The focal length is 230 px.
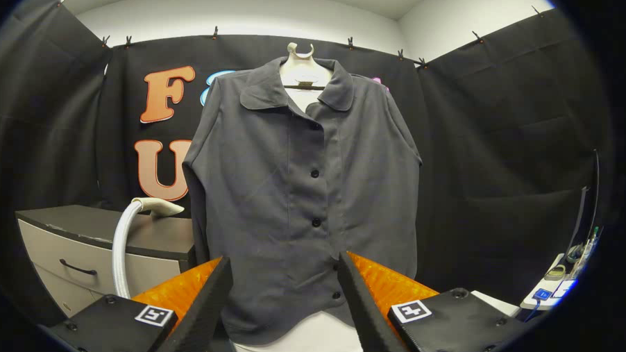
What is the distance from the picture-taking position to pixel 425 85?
129.8 cm

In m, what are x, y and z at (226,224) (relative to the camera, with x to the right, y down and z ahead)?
(-0.140, 0.093, 0.347)

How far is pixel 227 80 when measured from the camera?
0.41m

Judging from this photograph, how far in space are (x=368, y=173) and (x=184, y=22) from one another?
1888 mm

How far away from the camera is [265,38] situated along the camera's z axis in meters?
1.04

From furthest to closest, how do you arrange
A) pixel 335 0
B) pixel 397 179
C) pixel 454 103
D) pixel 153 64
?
pixel 335 0
pixel 454 103
pixel 153 64
pixel 397 179

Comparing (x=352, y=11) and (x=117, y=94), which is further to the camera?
(x=352, y=11)

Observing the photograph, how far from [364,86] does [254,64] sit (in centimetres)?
80.8

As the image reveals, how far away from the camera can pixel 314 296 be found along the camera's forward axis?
0.37 metres

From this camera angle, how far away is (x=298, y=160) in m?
0.40

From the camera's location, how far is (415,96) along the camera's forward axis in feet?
4.12

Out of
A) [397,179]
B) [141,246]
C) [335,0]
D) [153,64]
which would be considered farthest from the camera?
[335,0]

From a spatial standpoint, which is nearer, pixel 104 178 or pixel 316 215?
pixel 316 215

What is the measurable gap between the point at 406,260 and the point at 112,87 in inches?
58.46

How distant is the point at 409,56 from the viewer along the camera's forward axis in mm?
1372

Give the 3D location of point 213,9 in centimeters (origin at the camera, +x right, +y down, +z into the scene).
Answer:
(-77.2, -159.4, 125.0)

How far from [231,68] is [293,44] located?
0.70 meters

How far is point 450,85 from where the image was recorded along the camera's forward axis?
3.719ft

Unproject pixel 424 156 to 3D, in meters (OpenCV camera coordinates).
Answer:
(0.662, -0.122, 1.228)

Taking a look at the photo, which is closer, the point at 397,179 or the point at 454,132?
the point at 397,179

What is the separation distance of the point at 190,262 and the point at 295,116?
360 millimetres

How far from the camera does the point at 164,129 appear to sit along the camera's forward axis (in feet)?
2.89

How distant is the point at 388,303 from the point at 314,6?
2.42 metres
